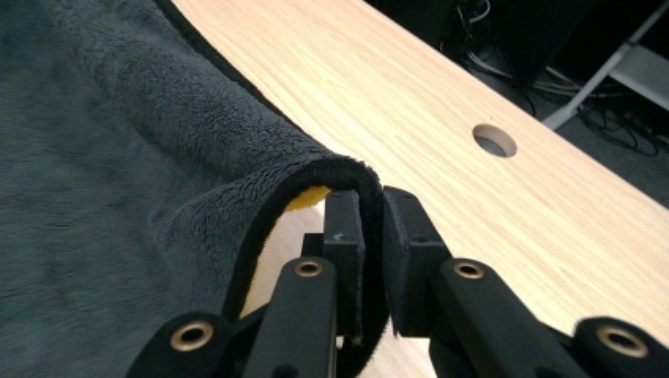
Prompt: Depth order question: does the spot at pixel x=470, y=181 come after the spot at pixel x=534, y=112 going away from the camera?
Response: Nope

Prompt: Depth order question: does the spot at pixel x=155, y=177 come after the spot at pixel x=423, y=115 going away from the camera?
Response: Nope

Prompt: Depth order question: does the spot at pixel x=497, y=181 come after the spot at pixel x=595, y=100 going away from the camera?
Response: Nope

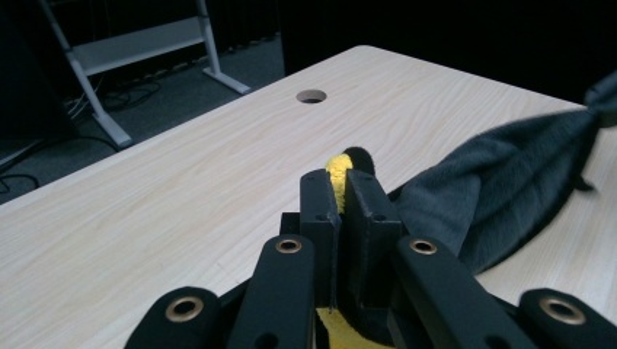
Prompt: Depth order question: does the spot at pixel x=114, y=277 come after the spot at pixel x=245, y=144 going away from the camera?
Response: Nope

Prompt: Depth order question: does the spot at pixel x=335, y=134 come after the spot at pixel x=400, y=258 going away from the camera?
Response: Yep

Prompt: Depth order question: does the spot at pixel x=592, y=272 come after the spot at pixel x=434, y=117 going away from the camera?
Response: Nope

